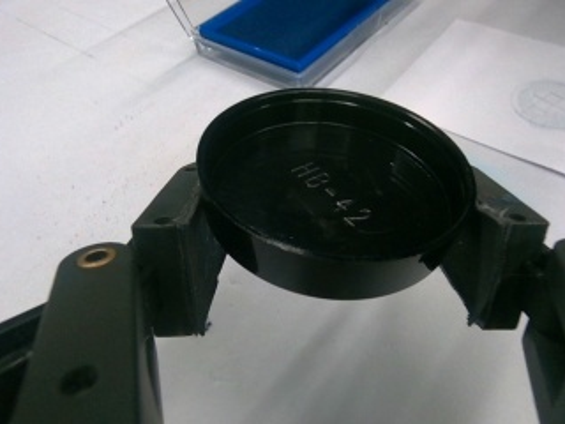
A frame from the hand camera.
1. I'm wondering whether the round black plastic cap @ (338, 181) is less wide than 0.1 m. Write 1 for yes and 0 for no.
1
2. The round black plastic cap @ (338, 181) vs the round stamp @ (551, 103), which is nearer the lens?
round black plastic cap
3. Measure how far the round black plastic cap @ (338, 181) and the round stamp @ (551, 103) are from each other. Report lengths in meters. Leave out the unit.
0.157
